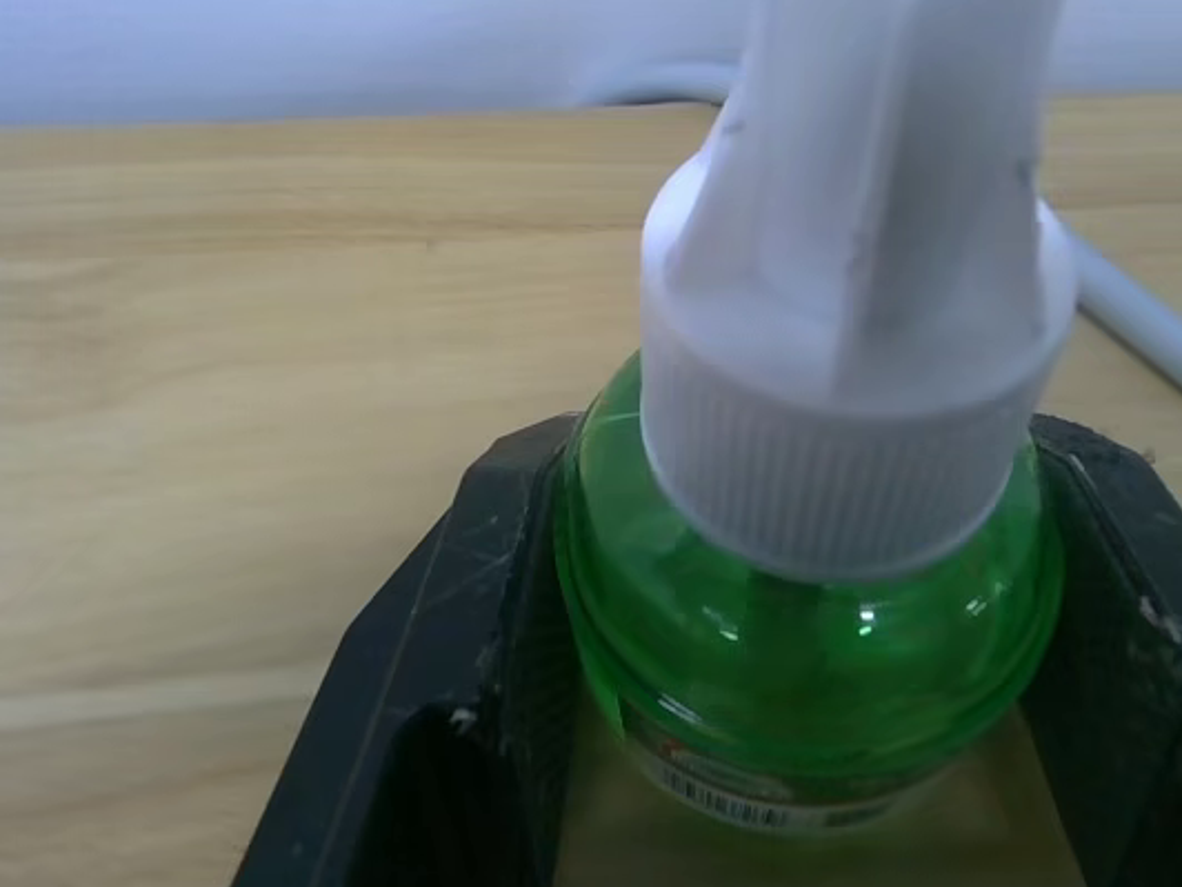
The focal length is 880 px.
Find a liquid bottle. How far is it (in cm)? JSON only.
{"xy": [812, 547], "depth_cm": 5.8}
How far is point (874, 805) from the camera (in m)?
0.069
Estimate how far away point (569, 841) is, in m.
0.073
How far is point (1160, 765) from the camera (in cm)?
6.1
